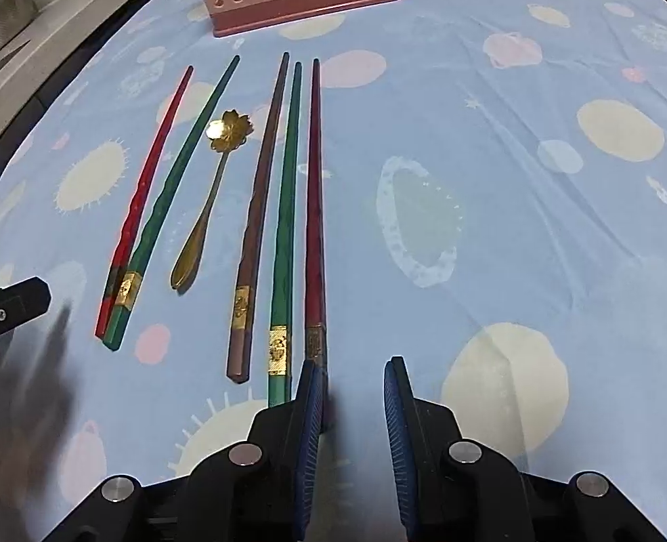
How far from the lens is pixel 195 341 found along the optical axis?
168mm

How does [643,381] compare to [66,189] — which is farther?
[66,189]

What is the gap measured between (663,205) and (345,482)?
0.184 meters

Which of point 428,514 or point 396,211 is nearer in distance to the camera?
point 428,514

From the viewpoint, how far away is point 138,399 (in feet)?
0.522

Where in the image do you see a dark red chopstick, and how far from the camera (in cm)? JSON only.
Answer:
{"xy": [314, 202], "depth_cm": 19.5}

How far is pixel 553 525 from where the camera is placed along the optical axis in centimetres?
6.2

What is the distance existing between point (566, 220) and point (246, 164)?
6.46 inches

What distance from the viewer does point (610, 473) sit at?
104mm

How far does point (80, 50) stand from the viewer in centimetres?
43.7

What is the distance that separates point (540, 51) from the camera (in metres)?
0.230

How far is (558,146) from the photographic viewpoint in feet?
0.600

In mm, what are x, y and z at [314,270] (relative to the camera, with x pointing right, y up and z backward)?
(-8, 0, -174)

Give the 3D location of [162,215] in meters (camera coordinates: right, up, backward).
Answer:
(-0.093, 0.030, -0.214)

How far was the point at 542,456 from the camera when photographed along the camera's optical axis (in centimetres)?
11.5

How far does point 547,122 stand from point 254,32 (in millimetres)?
257

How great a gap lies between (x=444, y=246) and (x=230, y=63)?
0.235 m

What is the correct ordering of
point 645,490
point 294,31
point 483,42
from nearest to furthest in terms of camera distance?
point 645,490 < point 483,42 < point 294,31
